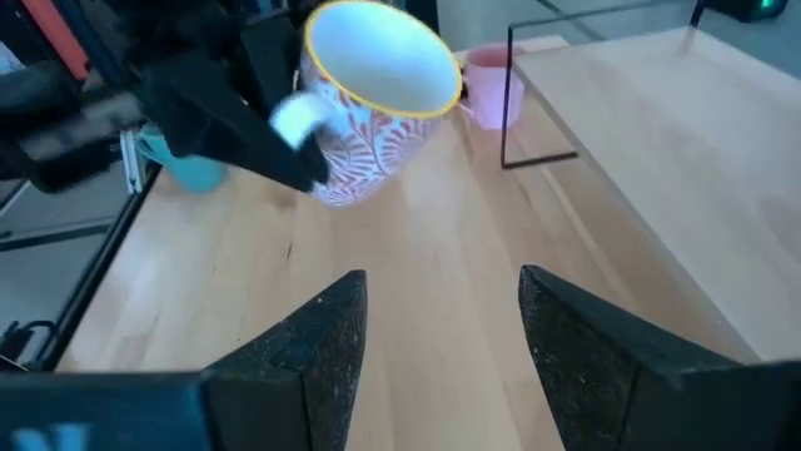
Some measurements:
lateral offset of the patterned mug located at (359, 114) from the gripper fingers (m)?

Close to 0.028m left.

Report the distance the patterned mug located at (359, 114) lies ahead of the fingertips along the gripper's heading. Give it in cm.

8.2cm or so.

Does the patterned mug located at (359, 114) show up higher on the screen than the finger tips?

Yes.

